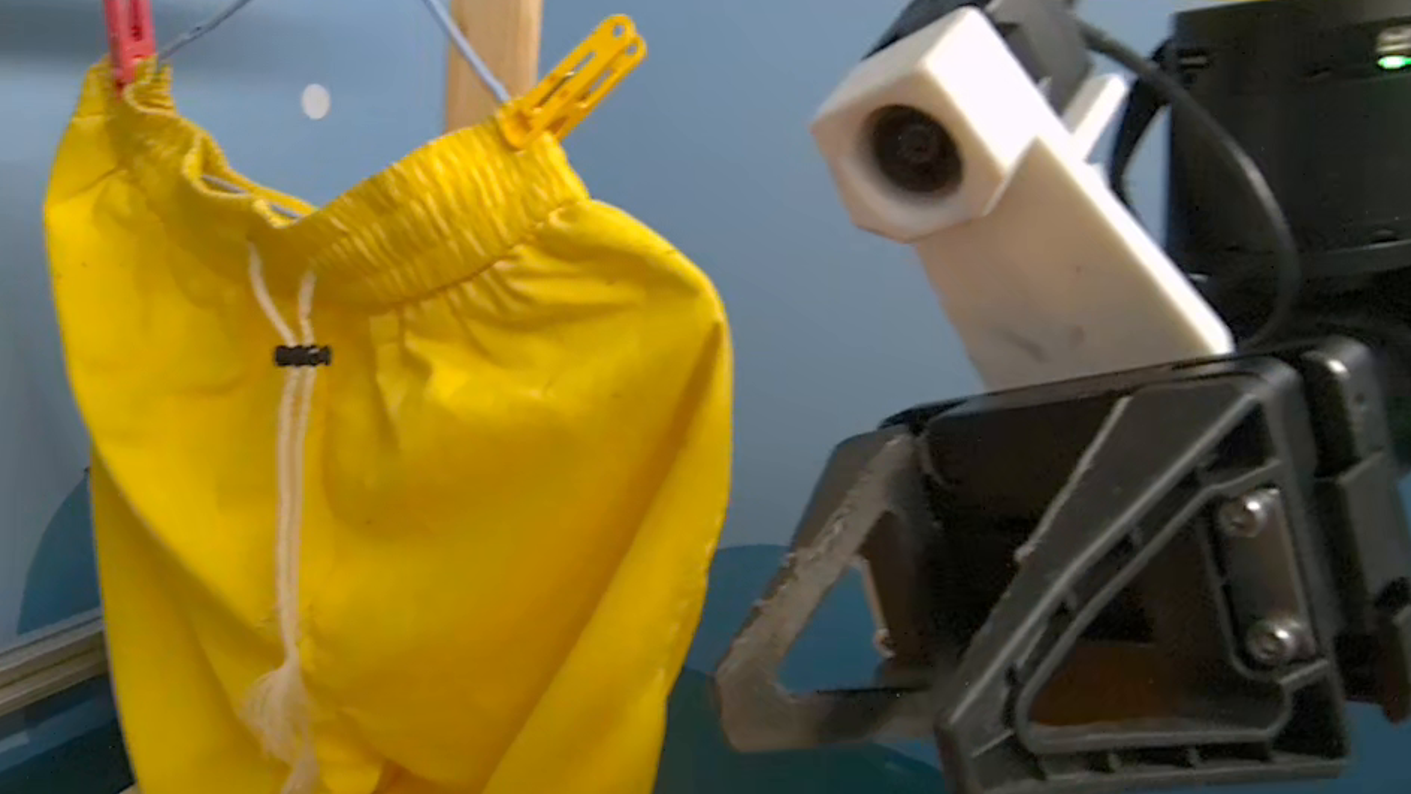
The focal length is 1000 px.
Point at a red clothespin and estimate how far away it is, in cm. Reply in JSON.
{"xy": [124, 9], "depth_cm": 46.2}
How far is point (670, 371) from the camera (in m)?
0.34
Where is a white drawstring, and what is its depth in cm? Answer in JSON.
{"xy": [274, 714], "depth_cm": 46.0}
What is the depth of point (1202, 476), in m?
0.17
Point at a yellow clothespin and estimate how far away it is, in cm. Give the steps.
Location: (543, 115)
Edge pixels: (508, 143), (639, 32)
Size in pixels = sqrt((639 - 508)^2 + (143 - 32)^2) = 172 px
Physical size: about 5.8 cm
Distance = focal length * physical size / size in pixels = 1000 * 5.8 / 172 = 33.7 cm
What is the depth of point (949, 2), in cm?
20.0
